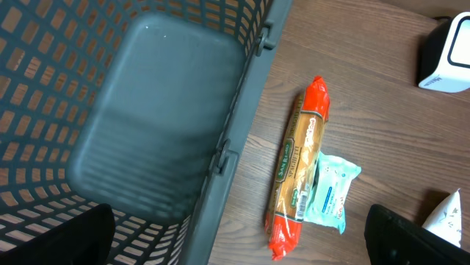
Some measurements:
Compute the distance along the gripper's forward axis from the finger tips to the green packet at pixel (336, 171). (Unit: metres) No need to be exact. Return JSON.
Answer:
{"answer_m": 0.28}
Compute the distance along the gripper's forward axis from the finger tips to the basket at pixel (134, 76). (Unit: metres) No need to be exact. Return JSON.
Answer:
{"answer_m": 0.37}
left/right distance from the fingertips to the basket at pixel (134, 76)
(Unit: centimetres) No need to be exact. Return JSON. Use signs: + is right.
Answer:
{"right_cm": -19}
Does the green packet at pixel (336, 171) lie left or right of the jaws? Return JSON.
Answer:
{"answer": "right"}
